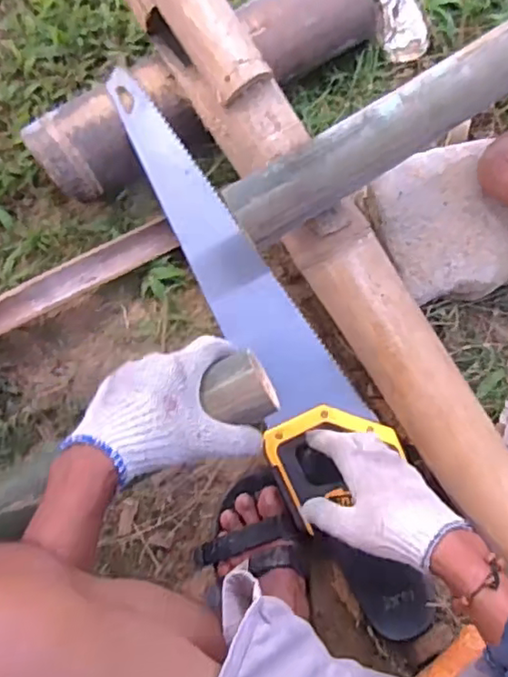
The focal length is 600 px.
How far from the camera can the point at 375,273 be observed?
62.9 cm

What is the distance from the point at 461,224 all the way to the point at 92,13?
54.6 cm

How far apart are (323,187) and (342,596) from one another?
1.556 feet

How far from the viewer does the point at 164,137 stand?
69.9 centimetres

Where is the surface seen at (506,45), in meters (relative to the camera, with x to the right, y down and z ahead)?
(0.243, -0.281, 0.534)

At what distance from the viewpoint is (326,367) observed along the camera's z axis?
68.5 cm

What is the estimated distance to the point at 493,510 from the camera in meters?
0.62

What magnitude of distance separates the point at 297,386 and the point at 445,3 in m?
0.55

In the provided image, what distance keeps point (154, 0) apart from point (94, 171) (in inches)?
7.57

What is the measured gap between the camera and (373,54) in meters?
0.75

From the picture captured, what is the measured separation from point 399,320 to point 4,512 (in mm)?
404

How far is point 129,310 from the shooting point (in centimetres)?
76.7

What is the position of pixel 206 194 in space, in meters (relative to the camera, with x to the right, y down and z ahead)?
(-0.047, -0.166, 0.696)

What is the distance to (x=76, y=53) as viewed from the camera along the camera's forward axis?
792 millimetres

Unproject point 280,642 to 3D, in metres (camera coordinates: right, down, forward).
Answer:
(0.022, 0.200, 0.410)

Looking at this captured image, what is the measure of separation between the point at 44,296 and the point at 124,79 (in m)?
0.27

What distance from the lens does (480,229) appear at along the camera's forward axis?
668mm

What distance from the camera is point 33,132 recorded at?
0.69m
